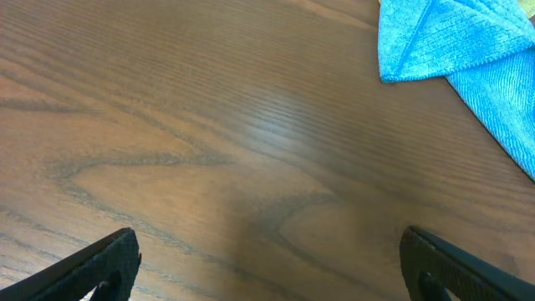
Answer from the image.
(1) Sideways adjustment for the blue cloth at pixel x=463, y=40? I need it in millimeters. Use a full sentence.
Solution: The horizontal offset in the image from the tool tip to the blue cloth is 179 millimetres to the right.
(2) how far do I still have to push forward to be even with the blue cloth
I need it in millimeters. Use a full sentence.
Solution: Counting only the direction the gripper points, the blue cloth is ahead of the jaw tips by 193 millimetres.
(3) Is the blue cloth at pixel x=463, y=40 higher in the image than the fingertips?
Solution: Yes.
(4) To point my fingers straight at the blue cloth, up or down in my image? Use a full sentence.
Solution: To be aimed dead at the blue cloth, I should move in my camera view up.
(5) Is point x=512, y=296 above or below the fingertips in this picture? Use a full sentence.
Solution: Point x=512, y=296 appears below the fingertips in the picture.
